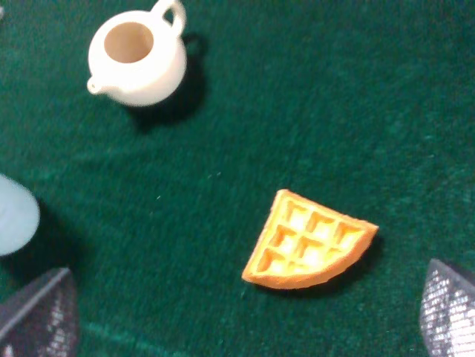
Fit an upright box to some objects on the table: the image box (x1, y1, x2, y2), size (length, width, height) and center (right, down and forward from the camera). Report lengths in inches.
1. yellow toy waffle: [242, 190, 379, 289]; [3.3, 3.1, 1.5]; [2.3, 2.4, 14.7] in

